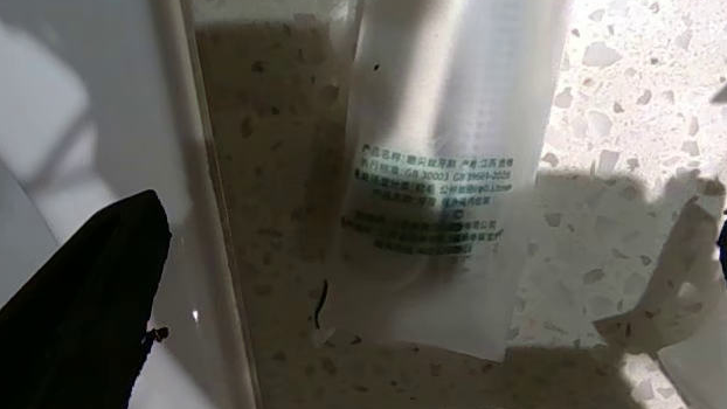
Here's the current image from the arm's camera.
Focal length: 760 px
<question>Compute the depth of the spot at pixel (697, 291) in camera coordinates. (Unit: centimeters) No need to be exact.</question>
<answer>14</answer>
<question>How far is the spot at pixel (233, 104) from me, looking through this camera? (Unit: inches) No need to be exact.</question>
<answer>5</answer>
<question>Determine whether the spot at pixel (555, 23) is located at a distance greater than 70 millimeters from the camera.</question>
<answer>Yes.</answer>
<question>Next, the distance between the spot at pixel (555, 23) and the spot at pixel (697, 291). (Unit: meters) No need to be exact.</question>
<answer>0.06</answer>
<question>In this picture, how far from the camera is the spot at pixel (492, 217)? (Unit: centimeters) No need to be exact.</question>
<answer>12</answer>
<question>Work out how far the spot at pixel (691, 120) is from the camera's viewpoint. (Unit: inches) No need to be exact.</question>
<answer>5</answer>
